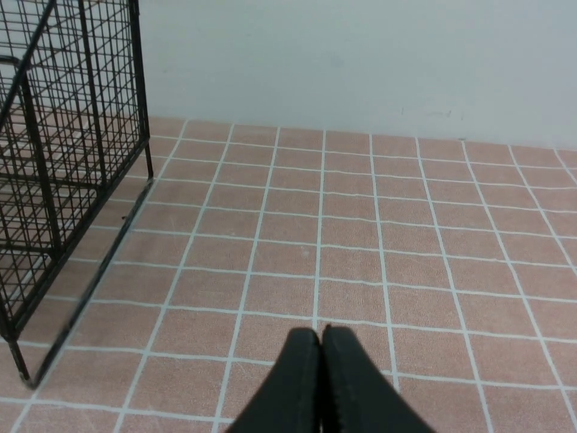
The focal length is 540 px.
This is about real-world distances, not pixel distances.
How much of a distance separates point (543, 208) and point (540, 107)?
0.135 metres

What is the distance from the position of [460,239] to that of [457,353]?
12.6 centimetres

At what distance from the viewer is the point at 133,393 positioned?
298mm

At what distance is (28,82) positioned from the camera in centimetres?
27.2

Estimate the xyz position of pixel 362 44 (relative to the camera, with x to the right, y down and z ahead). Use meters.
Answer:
(0.072, -0.167, 0.531)

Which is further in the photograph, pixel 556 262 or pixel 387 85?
pixel 387 85

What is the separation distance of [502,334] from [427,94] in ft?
0.946

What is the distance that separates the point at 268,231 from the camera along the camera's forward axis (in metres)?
0.430

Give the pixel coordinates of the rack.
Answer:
[33, 151]

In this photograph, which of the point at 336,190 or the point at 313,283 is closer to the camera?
the point at 313,283

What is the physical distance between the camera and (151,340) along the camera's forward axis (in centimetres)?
33.1

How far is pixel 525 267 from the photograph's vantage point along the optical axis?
407 mm

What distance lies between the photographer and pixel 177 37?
1.778 ft

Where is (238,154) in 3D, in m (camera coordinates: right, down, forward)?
(-0.048, -0.060, 0.530)

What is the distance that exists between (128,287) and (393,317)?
17.7 cm

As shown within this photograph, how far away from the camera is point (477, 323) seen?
355 millimetres

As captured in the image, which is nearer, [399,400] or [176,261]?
[399,400]

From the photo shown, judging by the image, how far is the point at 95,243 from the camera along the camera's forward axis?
0.406 metres
